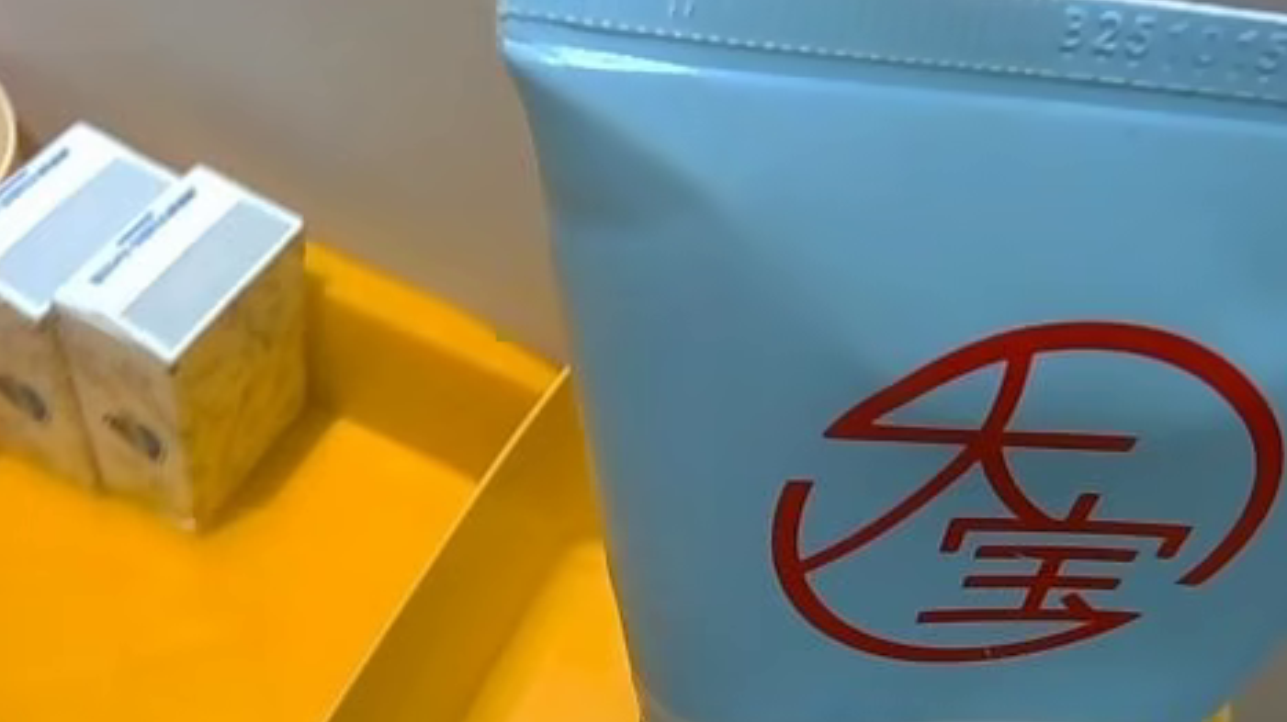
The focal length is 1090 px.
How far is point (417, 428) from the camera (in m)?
0.38
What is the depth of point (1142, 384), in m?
0.07
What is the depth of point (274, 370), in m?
0.34
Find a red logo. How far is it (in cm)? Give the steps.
Location: (1056, 541)
Endpoints: (797, 609), (1251, 382)
Span in the image = sqrt((1251 - 797)**2 + (609 - 382)**2) = 508 px
True span ~ 3.6 cm
Distance = focal length * true span / span in the image = 1090 * 3.6 / 508 = 7.7 cm
